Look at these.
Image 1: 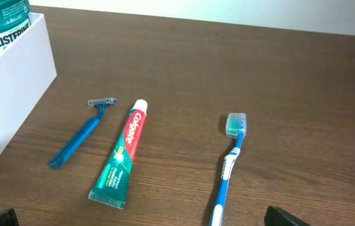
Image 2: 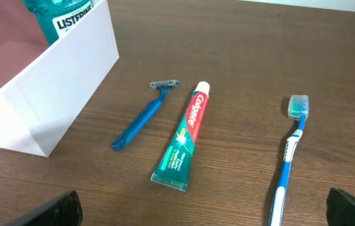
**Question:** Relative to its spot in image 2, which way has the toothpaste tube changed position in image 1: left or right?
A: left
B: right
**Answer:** A

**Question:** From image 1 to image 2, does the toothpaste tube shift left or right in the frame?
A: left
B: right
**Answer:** B

